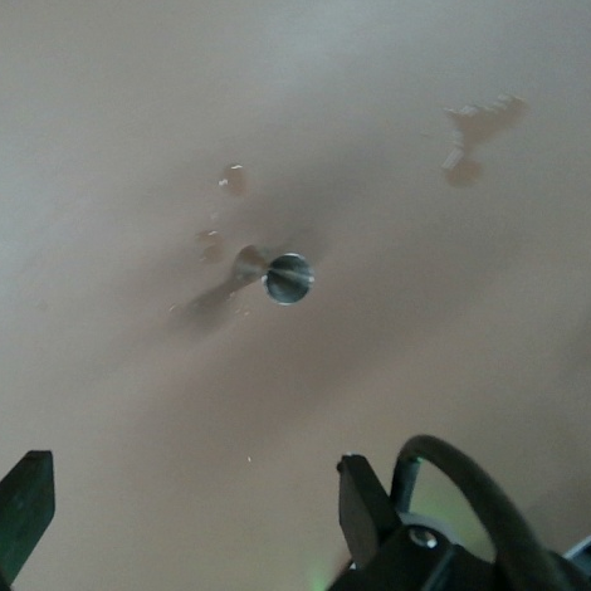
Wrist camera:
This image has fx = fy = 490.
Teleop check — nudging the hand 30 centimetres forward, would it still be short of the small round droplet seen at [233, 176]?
yes
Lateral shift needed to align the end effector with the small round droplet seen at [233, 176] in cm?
1.6 centimetres right
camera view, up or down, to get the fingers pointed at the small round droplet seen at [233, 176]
up
